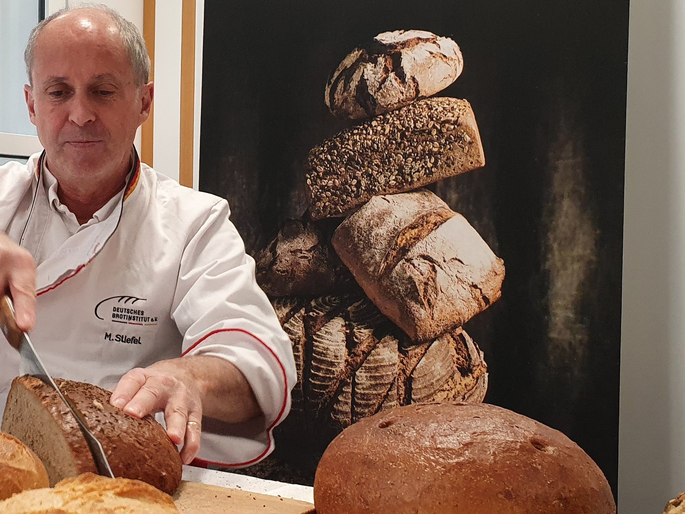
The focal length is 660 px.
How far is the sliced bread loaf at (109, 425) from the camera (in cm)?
83.9
